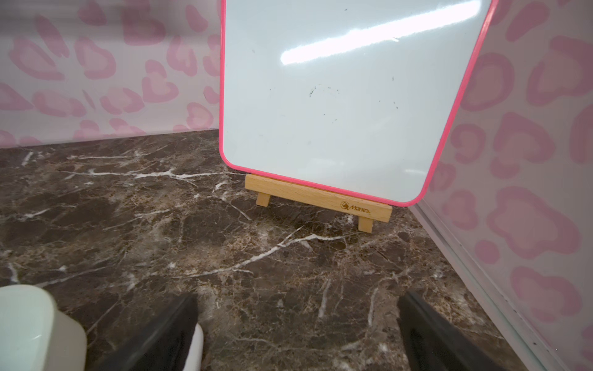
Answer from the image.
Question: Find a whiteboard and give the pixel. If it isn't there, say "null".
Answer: column 337, row 96

